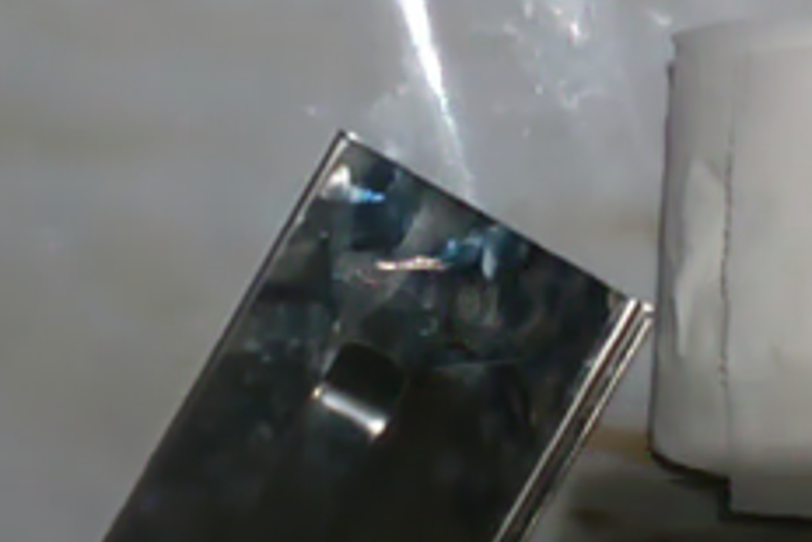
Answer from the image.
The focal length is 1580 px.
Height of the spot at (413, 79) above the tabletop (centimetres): 0
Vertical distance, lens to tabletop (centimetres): 44
